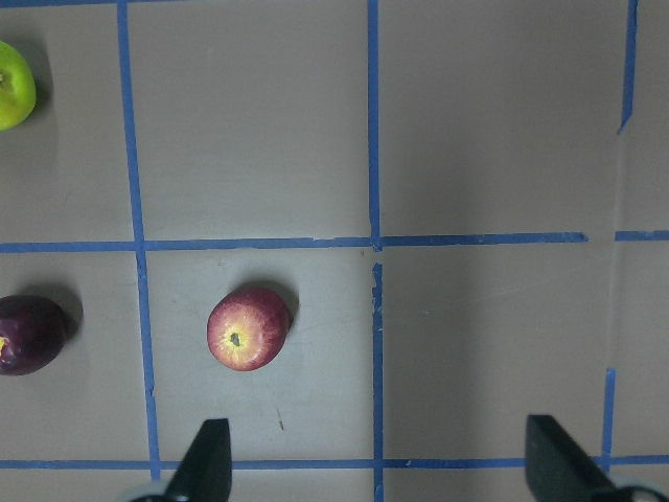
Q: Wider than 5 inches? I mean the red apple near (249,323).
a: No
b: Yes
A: a: No
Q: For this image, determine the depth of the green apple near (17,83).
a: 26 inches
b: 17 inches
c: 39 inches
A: b: 17 inches
